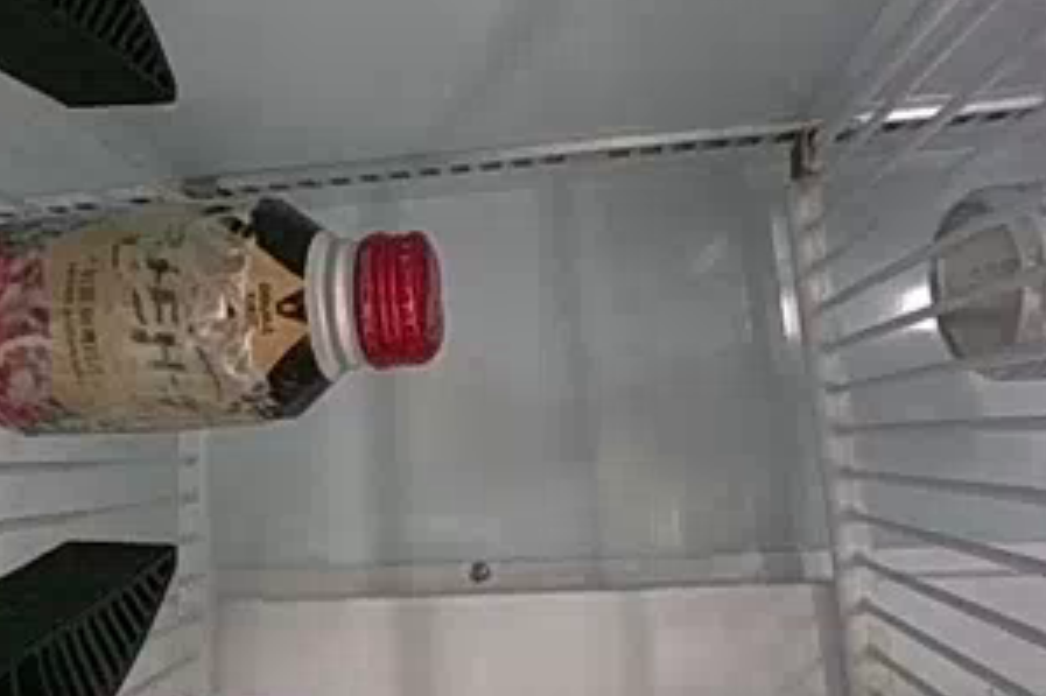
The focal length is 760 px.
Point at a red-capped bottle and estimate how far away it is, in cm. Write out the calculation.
Position in the image: (173, 316)
Opposite edges: (186, 209), (199, 425)
Apparent span = sqrt((199 - 186)**2 + (425 - 209)**2) = 216 px
Real span ~ 5.8 cm
Depth = focal length * real span / apparent span = 760 * 5.8 / 216 = 20.4 cm
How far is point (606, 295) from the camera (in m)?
0.355
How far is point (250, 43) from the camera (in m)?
0.237
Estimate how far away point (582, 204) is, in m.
0.361
